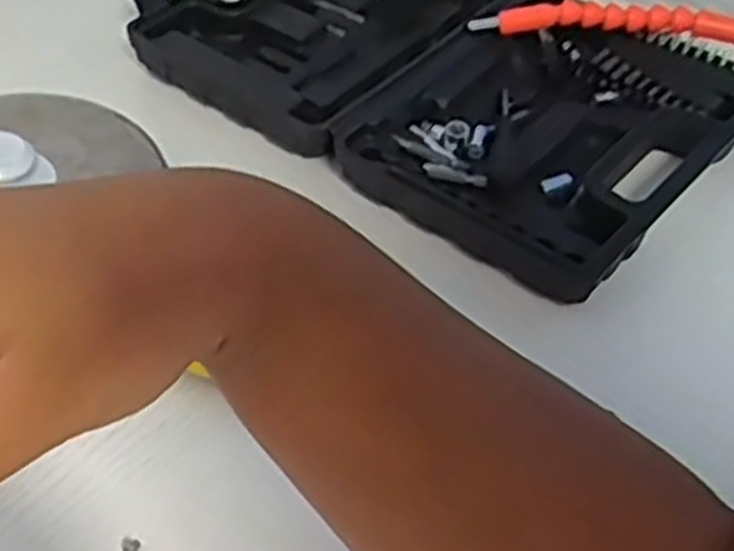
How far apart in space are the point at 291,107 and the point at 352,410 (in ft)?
1.112

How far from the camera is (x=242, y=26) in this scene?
646mm

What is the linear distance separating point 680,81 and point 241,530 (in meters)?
0.375

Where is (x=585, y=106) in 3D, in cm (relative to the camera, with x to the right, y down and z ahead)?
(12.7, -9.9, 59.3)

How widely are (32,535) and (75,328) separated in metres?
0.229

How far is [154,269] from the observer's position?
204mm

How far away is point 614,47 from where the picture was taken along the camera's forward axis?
60.1 cm

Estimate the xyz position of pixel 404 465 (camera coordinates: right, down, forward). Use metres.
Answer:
(0.009, 0.052, 0.256)

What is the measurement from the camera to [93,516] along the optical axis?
15.64 inches

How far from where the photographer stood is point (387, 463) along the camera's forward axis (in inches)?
10.09

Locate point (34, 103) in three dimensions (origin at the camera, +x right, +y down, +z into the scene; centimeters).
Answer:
(-20.1, -10.2, 56.0)

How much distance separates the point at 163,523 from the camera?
1.309ft

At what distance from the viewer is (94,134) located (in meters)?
0.541

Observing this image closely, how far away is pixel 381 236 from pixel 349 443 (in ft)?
1.569

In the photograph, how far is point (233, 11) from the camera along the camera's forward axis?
0.644m

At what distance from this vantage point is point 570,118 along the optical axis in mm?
577

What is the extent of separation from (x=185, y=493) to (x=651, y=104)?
0.369 meters
